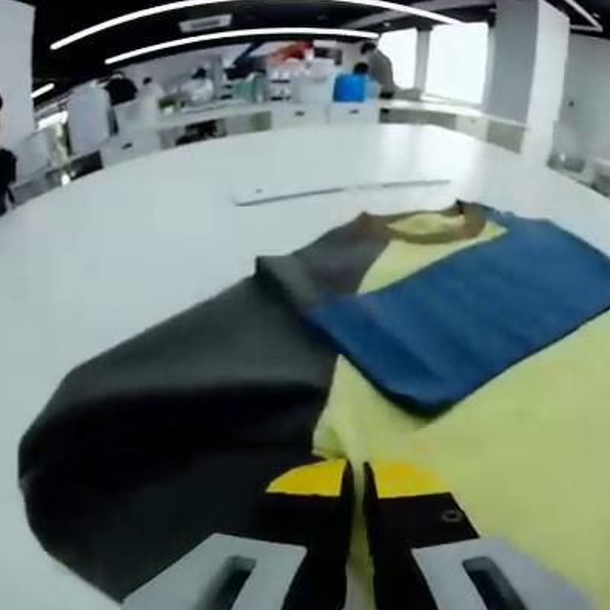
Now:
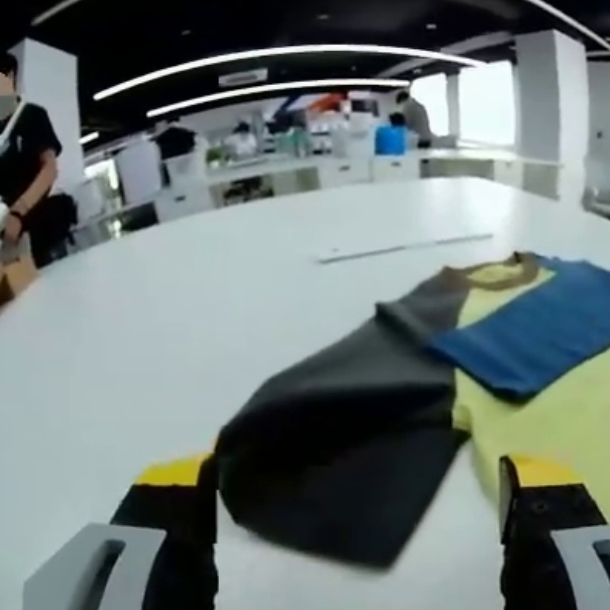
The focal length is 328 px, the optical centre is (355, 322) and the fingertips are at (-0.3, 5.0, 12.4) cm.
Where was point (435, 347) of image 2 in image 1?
[316, 323]
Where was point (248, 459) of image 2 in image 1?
[50, 476]
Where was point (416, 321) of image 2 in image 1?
[305, 283]
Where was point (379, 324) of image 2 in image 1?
[254, 286]
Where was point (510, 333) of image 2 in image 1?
[434, 306]
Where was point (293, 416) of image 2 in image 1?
[101, 422]
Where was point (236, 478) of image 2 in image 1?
[40, 497]
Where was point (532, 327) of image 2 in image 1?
[468, 298]
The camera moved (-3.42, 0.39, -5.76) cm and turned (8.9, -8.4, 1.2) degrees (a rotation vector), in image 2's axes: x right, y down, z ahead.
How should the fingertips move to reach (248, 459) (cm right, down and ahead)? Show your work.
Match in image 1: (50, 476)
Lens distortion: too large to triangulate
Depth: about 14.8 cm
Right of the camera: about -5.3 cm
Down from the camera: about 6.9 cm
Offset = (right, down, depth) - fingertips = (-5.3, 6.9, 14.8) - (-0.3, 5.0, 12.4) = (-5.0, 1.9, 2.4) cm
Between the fingers? no
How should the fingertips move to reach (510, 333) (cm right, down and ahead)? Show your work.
Match in image 1: (434, 306)
Lens distortion: too large to triangulate
Depth: about 25.0 cm
Right of the camera: about 12.8 cm
Down from the camera: about 0.9 cm
Offset = (right, down, depth) - fingertips = (12.8, 0.9, 25.0) - (-0.3, 5.0, 12.4) = (13.1, -4.1, 12.6) cm
Between the fingers? no
